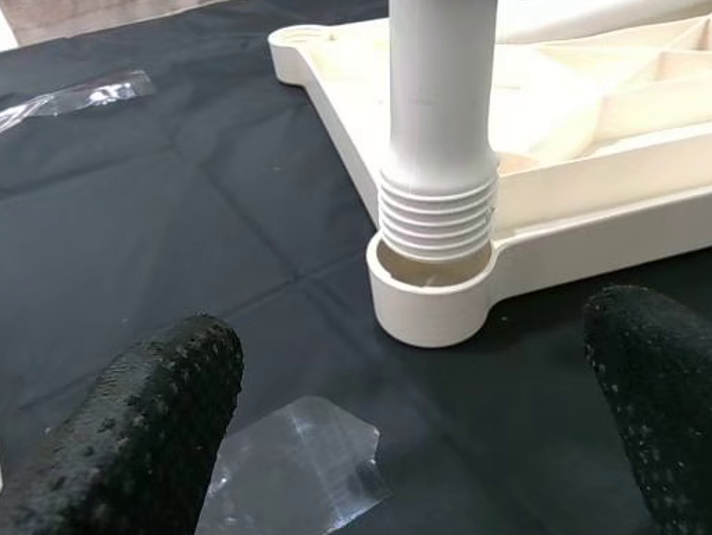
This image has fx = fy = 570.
[request] Please report the distance between the lens and the round corner socket at (x=432, y=280).
[reply] 23.4 cm
[request] Tell me which of pixel (x=392, y=478) and pixel (x=292, y=136) sits nearer to the lens.
[reply] pixel (x=392, y=478)
[request] Please identify which of pixel (x=239, y=15) and pixel (x=422, y=370) is nearest the camera.
[reply] pixel (x=422, y=370)
[request] What's the depth of pixel (x=568, y=66) in this frame?
[reply] 39.3 cm
[request] Depth to pixel (x=707, y=460), please.
[reply] 6.6 cm
[request] How far does the camera sit from pixel (x=256, y=292)?
[reply] 29.2 cm
[request] What's the straight distance from the round corner socket at (x=432, y=280) over to pixel (x=256, y=292)?
[reply] 10.1 cm
